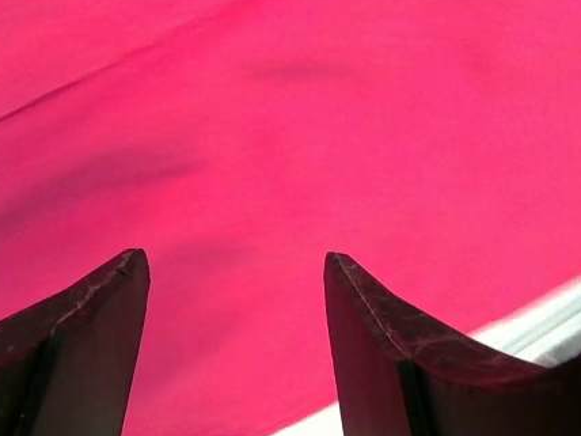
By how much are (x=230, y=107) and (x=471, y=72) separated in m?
0.107

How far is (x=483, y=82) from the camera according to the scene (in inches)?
9.40

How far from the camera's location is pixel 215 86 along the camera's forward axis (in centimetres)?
20.8

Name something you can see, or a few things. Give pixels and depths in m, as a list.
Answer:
- trousers (277,78): 0.213 m

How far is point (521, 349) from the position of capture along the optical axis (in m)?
0.322

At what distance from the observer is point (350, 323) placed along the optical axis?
110mm

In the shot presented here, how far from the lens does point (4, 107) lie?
7.65 inches

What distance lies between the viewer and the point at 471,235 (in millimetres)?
275

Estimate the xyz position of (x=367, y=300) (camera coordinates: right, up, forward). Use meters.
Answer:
(0.015, -0.016, 0.106)

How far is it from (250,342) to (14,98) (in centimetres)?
15.2

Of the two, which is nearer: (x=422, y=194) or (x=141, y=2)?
(x=141, y=2)

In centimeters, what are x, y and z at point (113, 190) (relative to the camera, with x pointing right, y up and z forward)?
(-7.3, 1.1, 21.5)

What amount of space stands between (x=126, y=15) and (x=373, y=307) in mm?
150

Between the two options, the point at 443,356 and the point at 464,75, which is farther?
the point at 464,75

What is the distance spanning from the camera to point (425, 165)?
250mm

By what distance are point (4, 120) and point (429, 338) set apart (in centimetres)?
18.1

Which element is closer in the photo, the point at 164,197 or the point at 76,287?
the point at 76,287

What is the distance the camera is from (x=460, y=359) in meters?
0.077
